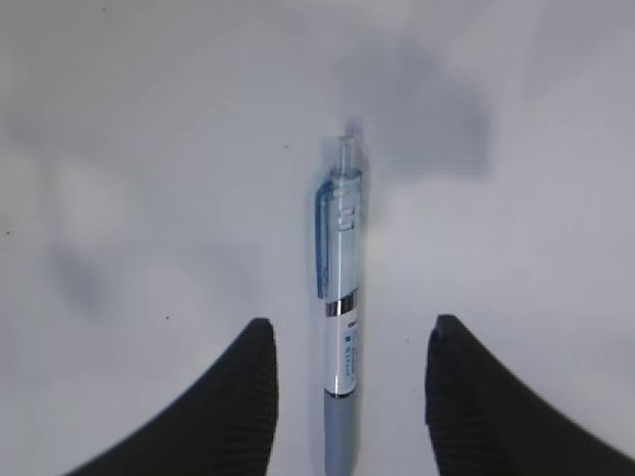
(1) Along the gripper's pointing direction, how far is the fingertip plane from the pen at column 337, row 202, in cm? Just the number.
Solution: 6.5
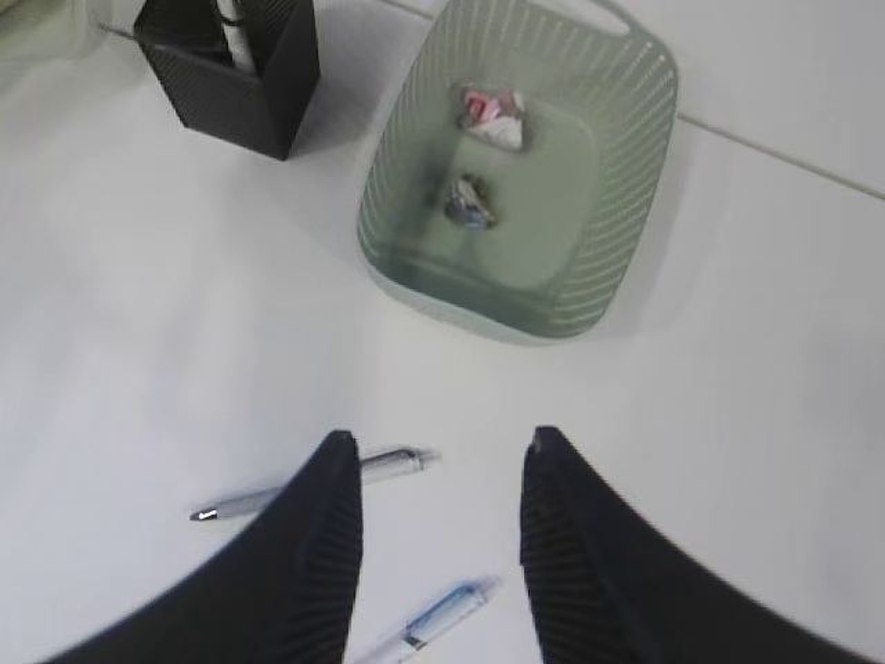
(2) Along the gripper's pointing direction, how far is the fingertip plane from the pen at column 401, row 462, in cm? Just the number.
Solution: 24.1
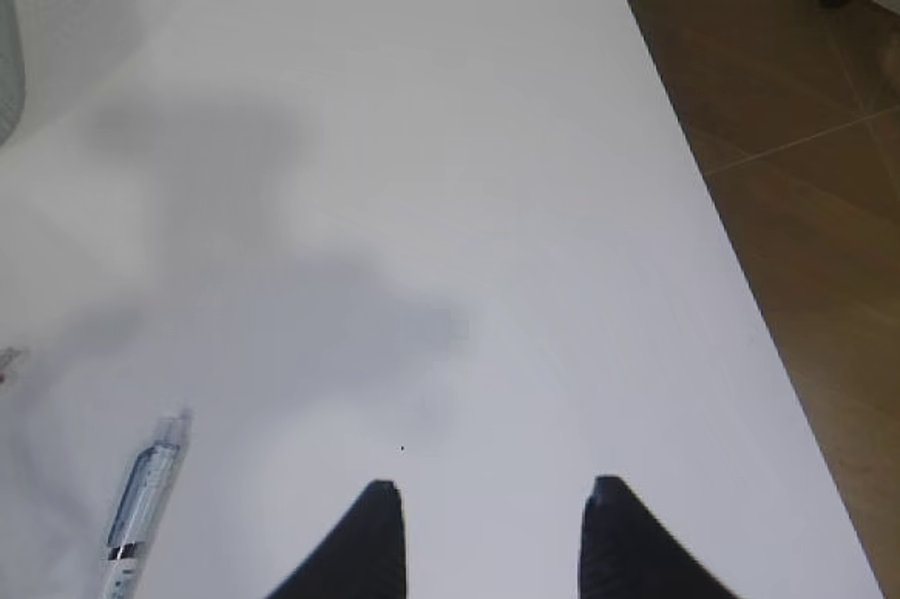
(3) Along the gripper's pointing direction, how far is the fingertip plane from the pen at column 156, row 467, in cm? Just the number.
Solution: 18.3
